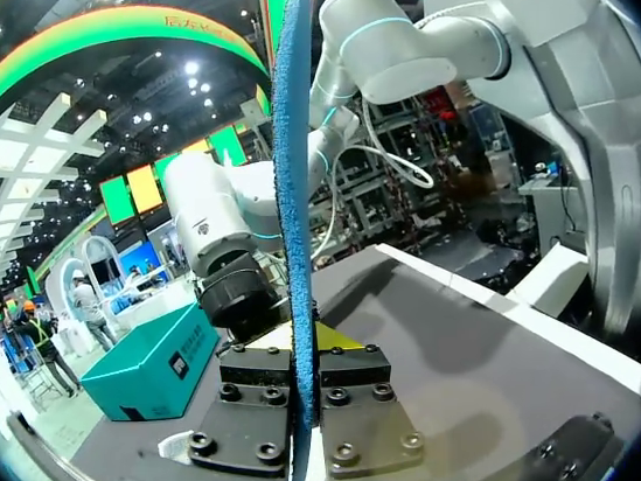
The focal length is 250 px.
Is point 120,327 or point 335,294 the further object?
point 120,327

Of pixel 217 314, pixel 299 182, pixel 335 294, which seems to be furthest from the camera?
pixel 335 294

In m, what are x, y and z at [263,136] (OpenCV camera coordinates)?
(-0.519, -0.949, 2.069)

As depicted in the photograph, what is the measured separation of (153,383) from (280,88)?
52.3 cm

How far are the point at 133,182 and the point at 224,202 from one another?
729.6 cm

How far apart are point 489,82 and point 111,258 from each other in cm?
626.8

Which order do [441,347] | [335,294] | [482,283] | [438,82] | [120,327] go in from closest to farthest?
[438,82] → [441,347] → [335,294] → [482,283] → [120,327]

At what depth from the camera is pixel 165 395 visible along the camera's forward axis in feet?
1.13

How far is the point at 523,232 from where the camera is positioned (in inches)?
62.52

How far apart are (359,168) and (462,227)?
4.695 feet

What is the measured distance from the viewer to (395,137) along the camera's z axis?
240.6 cm

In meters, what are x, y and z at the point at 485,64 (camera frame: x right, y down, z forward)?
(0.269, -0.280, 0.255)

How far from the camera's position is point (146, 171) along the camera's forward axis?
555.1cm

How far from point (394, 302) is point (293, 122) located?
511 mm

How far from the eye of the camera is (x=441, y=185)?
253.7cm

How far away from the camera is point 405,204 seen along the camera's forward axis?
8.414 feet

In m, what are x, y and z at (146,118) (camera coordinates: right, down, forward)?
(-4.235, -2.948, 4.371)

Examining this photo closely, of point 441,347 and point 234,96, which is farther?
point 234,96

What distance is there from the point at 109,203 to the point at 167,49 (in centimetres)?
432.5

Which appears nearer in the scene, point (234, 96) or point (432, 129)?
point (432, 129)

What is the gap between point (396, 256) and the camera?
2.563 ft

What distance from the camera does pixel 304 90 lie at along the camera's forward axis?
0.07 m

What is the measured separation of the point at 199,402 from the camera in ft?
1.30
